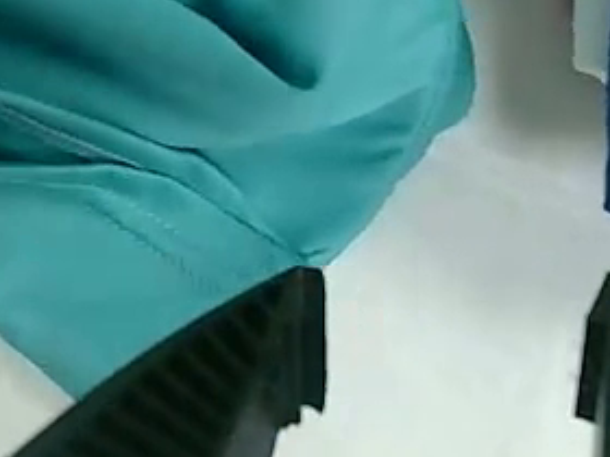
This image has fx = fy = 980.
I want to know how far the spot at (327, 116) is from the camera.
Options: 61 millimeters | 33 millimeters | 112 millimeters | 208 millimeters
208 millimeters
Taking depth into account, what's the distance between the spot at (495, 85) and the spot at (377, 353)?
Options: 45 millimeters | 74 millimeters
74 millimeters
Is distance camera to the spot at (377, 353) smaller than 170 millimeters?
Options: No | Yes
No
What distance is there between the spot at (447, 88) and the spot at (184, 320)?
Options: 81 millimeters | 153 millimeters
81 millimeters
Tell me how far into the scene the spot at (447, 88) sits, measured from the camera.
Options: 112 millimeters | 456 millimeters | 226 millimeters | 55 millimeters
226 millimeters
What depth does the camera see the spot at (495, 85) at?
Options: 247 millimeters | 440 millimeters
247 millimeters
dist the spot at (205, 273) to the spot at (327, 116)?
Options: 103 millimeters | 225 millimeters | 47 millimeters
47 millimeters
